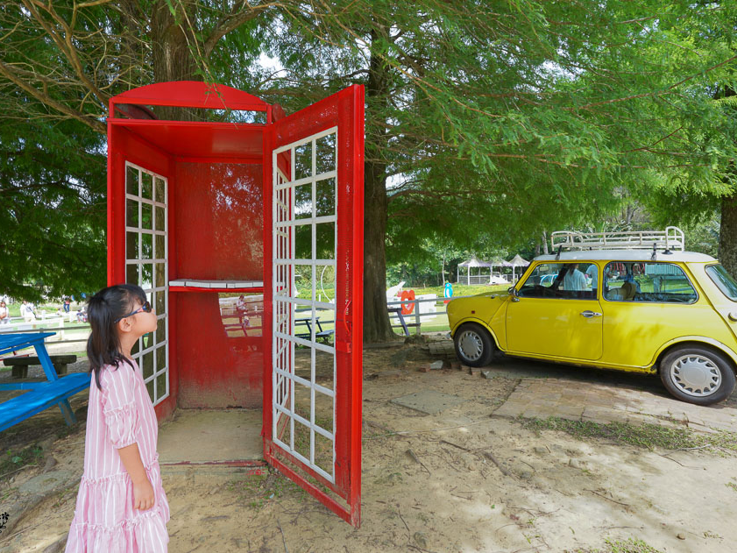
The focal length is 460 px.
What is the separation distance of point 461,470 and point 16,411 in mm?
3722

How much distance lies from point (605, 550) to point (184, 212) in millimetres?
4839

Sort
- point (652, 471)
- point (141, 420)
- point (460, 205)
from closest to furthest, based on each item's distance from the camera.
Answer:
point (141, 420) < point (652, 471) < point (460, 205)

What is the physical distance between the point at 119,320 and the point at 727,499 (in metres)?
4.25

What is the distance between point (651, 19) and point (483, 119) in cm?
226

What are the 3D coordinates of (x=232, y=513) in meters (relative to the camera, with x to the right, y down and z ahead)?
(-0.95, 1.65, 3.21)

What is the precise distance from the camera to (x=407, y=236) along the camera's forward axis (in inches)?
447

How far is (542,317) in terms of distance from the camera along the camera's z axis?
664 centimetres

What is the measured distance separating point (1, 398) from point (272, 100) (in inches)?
212

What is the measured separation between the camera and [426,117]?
4933 mm

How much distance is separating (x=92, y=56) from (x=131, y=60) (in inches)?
29.4

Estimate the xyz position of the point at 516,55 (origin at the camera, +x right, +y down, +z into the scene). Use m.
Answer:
(1.49, -2.22, 4.71)

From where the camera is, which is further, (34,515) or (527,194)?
(527,194)

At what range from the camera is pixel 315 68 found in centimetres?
793

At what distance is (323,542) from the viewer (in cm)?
289

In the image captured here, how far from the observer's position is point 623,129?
188 inches

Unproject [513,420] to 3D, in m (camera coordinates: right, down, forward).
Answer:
(1.59, 1.58, 5.14)

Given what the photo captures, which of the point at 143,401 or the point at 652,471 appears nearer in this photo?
the point at 143,401

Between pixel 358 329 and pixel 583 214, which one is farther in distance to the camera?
pixel 583 214

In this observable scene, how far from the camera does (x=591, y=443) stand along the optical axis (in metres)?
4.49

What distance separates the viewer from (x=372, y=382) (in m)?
6.84

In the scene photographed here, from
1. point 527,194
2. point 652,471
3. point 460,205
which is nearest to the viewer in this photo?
point 652,471

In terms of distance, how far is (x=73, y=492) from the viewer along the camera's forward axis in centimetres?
341
